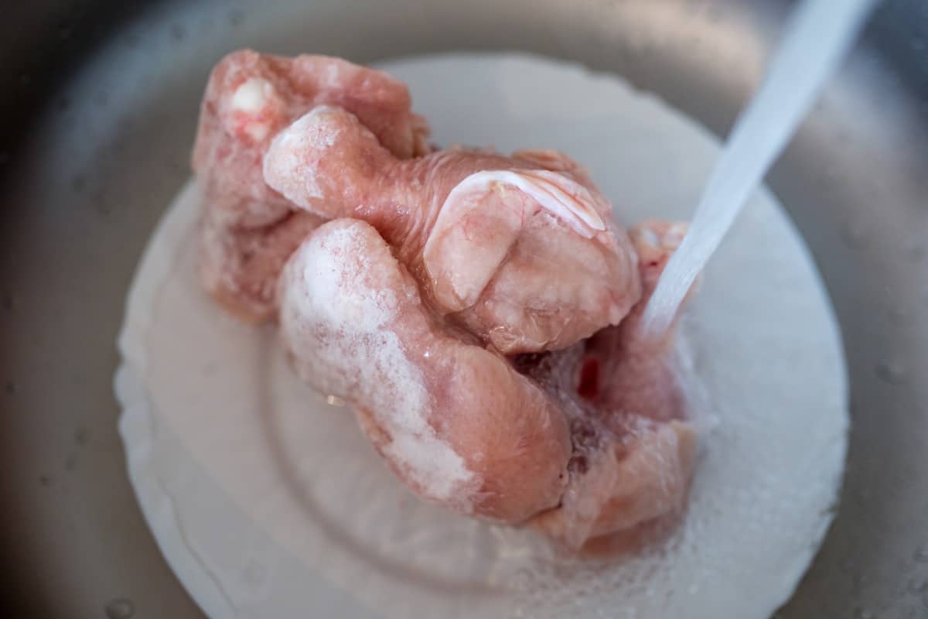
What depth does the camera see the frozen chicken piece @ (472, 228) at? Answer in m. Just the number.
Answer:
0.284
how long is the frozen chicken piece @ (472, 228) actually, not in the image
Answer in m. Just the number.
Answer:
0.113
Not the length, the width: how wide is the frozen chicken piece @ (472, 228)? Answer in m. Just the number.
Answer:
0.050
